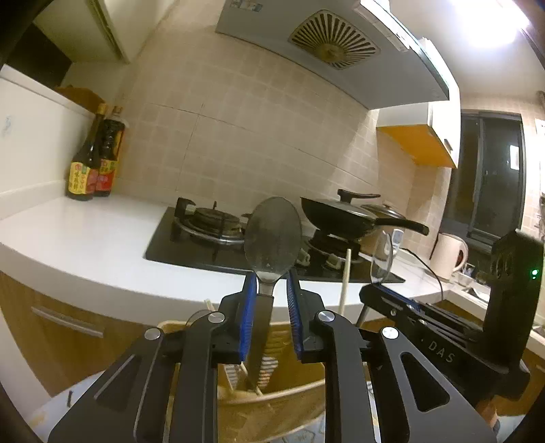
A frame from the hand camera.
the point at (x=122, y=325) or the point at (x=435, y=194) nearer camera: The point at (x=122, y=325).
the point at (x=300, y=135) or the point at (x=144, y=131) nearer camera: The point at (x=144, y=131).
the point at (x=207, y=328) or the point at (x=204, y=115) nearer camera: The point at (x=207, y=328).
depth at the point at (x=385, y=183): 114 centimeters.
